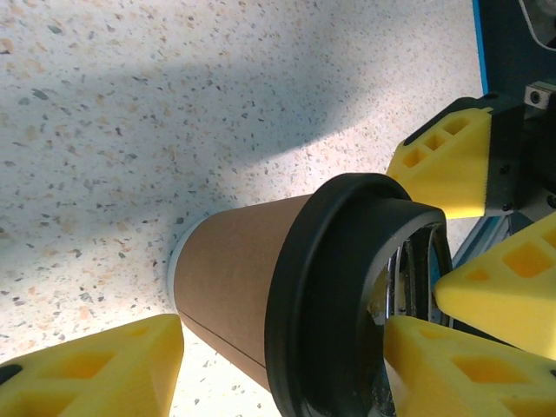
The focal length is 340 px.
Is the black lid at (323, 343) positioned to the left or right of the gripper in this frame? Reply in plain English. To grasp the black lid at (323, 343), the jaws have to slide right.
